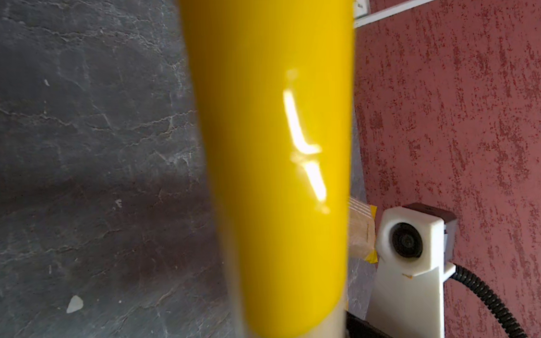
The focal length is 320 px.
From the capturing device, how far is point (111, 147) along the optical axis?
228 millimetres

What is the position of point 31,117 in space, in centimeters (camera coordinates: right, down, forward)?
(-13.2, -2.7, 19.1)

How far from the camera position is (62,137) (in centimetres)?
20.3

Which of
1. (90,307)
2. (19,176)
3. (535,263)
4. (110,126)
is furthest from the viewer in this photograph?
(535,263)

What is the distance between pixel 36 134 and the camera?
192mm

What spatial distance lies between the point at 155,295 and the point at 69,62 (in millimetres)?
156

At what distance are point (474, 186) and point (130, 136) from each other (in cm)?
66.0

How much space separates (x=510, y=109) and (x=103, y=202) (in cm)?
70.8

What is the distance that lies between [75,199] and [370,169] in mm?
657

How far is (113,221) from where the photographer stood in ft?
0.734

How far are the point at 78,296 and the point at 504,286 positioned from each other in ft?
2.391

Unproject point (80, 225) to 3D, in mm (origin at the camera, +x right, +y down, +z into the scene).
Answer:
(-113, 31, 207)

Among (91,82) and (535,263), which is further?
(535,263)

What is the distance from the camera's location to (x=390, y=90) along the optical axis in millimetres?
725

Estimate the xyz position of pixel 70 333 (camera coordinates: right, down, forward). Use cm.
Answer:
(-11.1, 8.6, 19.7)

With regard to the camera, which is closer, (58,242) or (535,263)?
(58,242)

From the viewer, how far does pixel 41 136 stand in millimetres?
194

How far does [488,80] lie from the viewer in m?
0.618

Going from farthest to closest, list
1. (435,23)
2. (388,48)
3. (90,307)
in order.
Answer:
1. (388,48)
2. (435,23)
3. (90,307)

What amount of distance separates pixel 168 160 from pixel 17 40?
4.51 inches

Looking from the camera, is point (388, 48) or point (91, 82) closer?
point (91, 82)

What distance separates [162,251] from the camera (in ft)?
0.829

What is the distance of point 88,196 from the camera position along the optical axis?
21.2 centimetres
